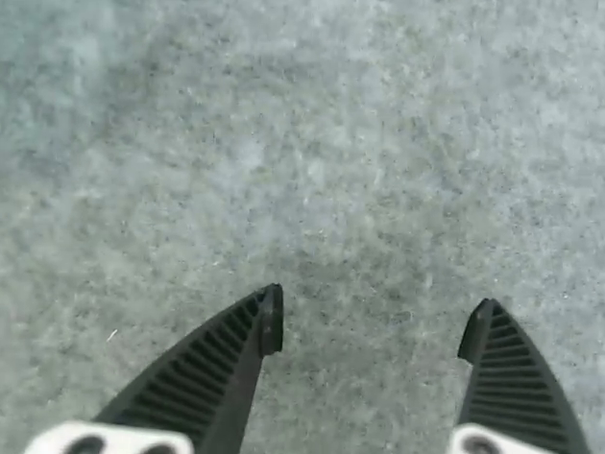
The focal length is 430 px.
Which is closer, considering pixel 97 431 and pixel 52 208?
pixel 97 431

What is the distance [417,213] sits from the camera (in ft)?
0.54

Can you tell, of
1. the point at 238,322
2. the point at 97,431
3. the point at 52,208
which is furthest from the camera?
the point at 52,208

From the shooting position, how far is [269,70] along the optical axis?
155 mm

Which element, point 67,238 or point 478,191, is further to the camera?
point 478,191

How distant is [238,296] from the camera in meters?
0.14

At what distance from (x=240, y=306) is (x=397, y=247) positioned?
0.07 meters

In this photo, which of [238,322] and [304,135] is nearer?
[238,322]

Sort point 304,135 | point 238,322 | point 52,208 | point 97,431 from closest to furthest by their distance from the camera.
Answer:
point 97,431
point 238,322
point 52,208
point 304,135

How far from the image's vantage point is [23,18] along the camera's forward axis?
0.453 feet

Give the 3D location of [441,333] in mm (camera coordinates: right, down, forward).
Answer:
(51, 39, 162)

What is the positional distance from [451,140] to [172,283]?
0.12m

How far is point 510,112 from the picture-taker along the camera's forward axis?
0.18 meters

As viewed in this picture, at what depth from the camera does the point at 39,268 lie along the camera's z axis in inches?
5.24

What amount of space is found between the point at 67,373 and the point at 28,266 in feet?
0.12

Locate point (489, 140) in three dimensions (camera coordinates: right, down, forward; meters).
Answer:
(0.074, -0.034, 0.174)

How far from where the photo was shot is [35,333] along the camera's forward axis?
0.13m

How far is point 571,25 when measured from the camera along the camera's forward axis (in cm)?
19.0

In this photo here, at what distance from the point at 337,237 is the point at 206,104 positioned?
0.07 meters

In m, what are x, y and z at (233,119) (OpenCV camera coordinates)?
(-0.024, -0.037, 0.150)

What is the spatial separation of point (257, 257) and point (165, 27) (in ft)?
0.28

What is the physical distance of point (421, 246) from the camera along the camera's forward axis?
0.534 feet

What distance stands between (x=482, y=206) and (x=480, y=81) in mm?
51
